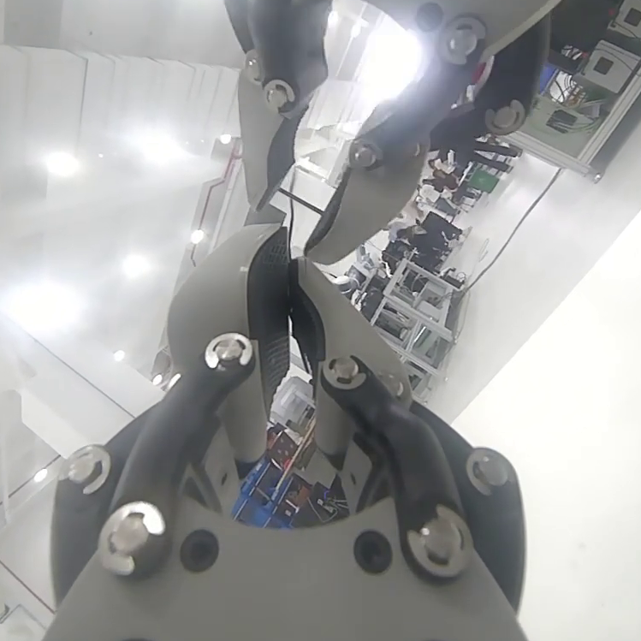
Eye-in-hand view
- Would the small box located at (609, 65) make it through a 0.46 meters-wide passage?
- Yes.
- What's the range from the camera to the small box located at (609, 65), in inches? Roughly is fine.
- 96 inches.
